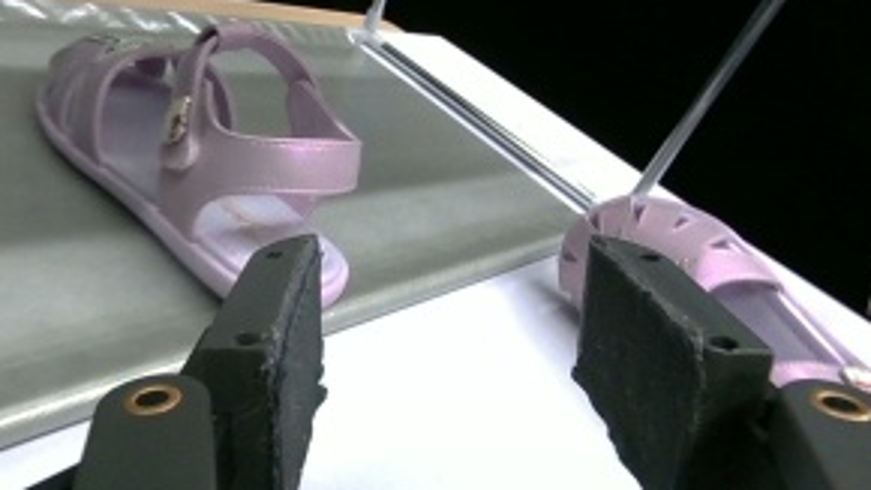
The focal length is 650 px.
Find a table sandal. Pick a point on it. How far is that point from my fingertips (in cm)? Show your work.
Where the fingertips would meet: at (451, 287), depth ≈ 11.4 cm
Table sandal: at (220, 187), depth ≈ 20.5 cm
Ahead = object depth - fingertip depth = 20.5 - 11.4 = 9.1 cm
Right of the fingertips ≈ -6.5 cm
Down from the fingertips ≈ -2.5 cm
Straight-line distance = √(ahead² + right² + down²) = √(9.1² + (-6.5)² + (-2.5)²) = 11.5 cm
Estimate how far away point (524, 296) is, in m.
0.31
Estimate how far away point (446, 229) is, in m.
0.33
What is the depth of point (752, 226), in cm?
119.9
